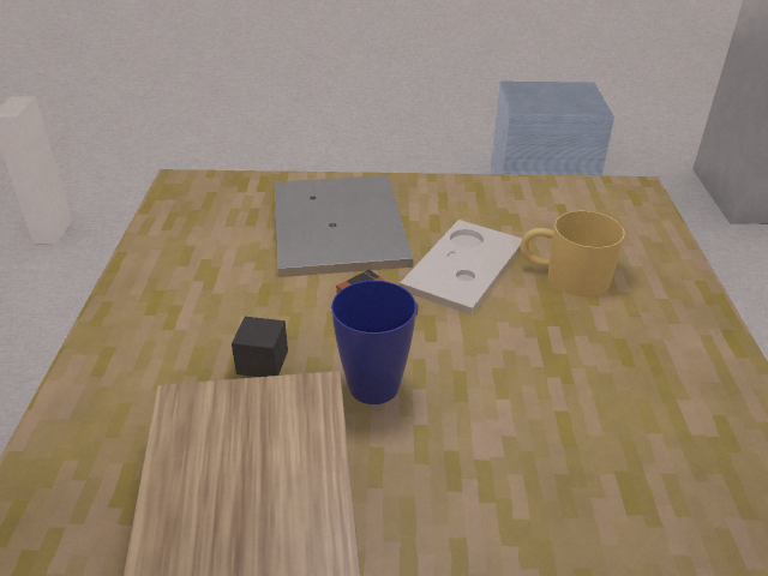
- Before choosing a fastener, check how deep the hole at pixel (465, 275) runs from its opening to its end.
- Approximately 7 mm.
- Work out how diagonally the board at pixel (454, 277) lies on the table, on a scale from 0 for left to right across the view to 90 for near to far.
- Approximately 60 degrees.
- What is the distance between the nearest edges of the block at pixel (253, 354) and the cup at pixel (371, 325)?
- Approximately 65 mm.
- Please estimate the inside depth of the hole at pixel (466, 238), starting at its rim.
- Approximately 9 mm.
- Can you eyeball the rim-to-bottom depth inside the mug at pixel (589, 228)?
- Approximately 66 mm.
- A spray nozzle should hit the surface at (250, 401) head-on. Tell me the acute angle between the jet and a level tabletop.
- Approximately 90 degrees.
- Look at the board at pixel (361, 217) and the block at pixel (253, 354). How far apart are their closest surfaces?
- Approximately 126 mm.
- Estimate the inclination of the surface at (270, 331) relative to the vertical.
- Approximately 90 degrees.
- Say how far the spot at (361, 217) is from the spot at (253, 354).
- Approximately 303 mm.
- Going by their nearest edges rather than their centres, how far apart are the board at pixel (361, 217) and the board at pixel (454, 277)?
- Approximately 8 mm.
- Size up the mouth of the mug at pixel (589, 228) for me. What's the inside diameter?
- Approximately 76 mm.
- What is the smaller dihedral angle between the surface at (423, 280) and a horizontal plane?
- Approximately 0 degrees.
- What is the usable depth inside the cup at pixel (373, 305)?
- Approximately 96 mm.
